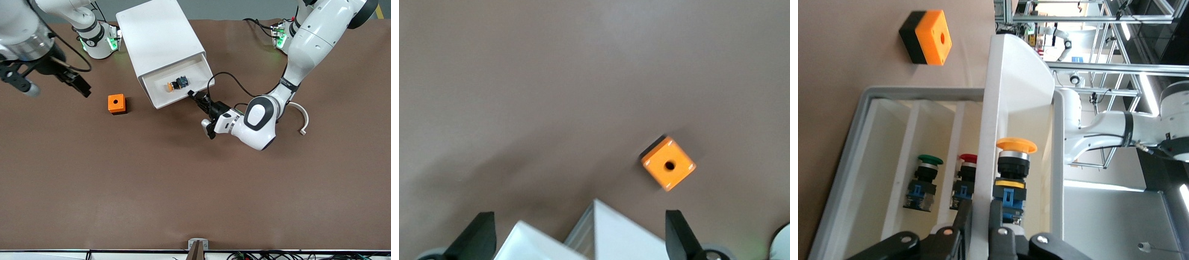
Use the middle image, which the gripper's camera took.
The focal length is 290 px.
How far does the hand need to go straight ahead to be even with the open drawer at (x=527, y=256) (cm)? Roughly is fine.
Close to 24 cm.
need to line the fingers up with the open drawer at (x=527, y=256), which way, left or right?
Left for the open drawer at (x=527, y=256).
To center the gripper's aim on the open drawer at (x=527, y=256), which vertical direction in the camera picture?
Move the hand down.
